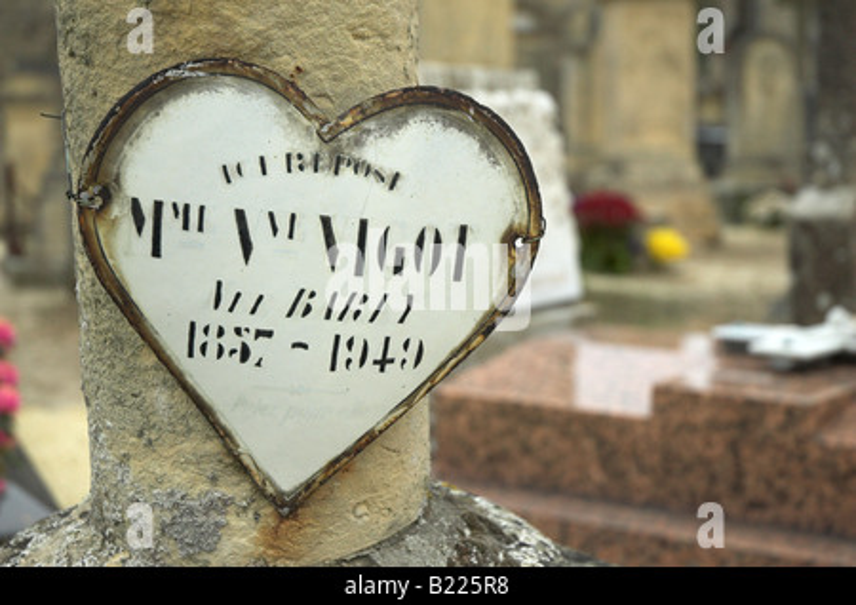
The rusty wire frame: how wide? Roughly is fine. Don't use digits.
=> twenty-five centimetres
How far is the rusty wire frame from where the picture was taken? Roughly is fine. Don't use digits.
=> one hundred five centimetres
